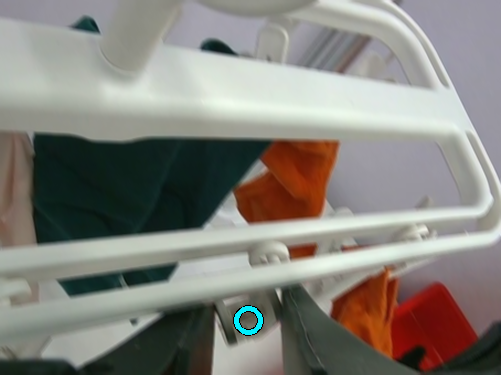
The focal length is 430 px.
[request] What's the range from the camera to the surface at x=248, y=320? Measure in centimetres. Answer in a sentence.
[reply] From the viewpoint of this photo, the surface at x=248, y=320 is 13.9 cm away.
